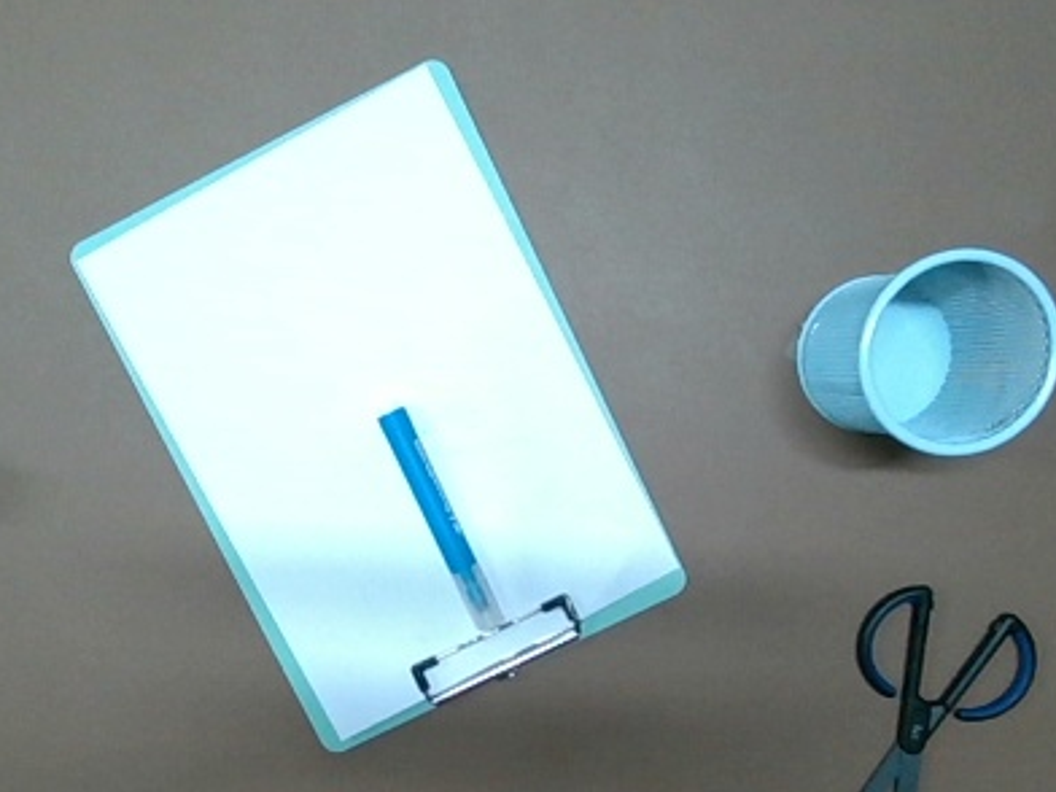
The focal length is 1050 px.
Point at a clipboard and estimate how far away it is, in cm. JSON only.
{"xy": [346, 278], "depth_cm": 55.1}
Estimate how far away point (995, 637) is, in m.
0.57
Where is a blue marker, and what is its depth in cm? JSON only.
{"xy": [400, 429], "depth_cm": 55.1}
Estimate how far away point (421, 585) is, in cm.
57.1
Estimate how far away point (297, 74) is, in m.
0.54
